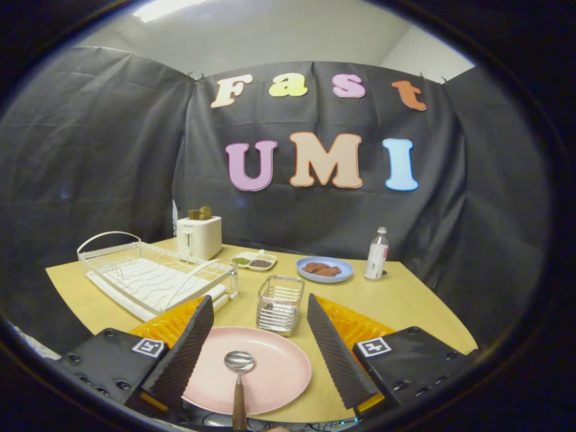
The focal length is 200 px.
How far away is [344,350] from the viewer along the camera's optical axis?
0.07 meters

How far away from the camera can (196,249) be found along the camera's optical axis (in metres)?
0.62

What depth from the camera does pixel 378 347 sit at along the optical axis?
60 millimetres

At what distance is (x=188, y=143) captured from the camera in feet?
3.52

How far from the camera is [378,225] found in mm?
828

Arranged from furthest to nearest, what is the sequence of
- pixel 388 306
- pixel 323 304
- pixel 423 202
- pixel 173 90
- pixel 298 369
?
pixel 173 90, pixel 423 202, pixel 388 306, pixel 298 369, pixel 323 304

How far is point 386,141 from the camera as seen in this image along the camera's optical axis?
0.80 metres

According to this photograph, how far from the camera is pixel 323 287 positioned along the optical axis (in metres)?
0.52

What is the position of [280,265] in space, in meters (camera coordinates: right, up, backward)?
(-0.024, -0.202, -0.680)

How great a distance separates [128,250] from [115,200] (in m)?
0.32

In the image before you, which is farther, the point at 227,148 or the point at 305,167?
the point at 227,148

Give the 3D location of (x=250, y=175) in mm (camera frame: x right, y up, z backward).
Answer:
(-195, 248, -1009)

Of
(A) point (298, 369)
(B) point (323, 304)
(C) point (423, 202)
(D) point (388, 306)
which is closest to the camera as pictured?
(B) point (323, 304)

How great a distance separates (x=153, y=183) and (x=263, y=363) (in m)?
1.13

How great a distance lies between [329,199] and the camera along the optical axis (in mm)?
903

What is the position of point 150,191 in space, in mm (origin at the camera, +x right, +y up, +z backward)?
(-767, 168, -903)

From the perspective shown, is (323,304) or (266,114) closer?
(323,304)

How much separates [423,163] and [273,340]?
37.97 inches

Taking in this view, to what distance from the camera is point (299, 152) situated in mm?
926

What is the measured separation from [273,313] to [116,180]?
3.173ft

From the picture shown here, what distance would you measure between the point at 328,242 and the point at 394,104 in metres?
0.92

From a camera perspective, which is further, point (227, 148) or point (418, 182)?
point (227, 148)

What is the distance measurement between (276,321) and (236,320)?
0.324 ft
